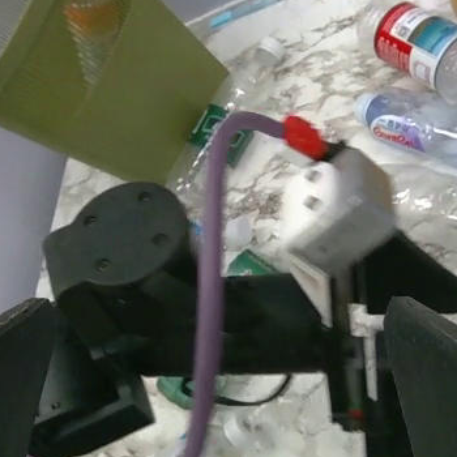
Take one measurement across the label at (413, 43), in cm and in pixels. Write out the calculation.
Physical size ≈ 5.7 cm
Edge pixels: (400, 68), (429, 13)
Size in the image = √((429 − 400)² + (68 − 13)²) = 62 px
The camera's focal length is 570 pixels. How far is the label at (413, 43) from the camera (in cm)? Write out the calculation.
Depth = focal length × physical size ÷ size in the image = 570 × 5.7 ÷ 62 = 52.4 cm
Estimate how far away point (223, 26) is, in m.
0.83
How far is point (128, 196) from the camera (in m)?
0.27
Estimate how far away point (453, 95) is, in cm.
53.0
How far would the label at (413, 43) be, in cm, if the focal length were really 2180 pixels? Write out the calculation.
Depth = focal length × physical size ÷ size in the image = 2180 × 5.7 ÷ 62 = 200.4 cm
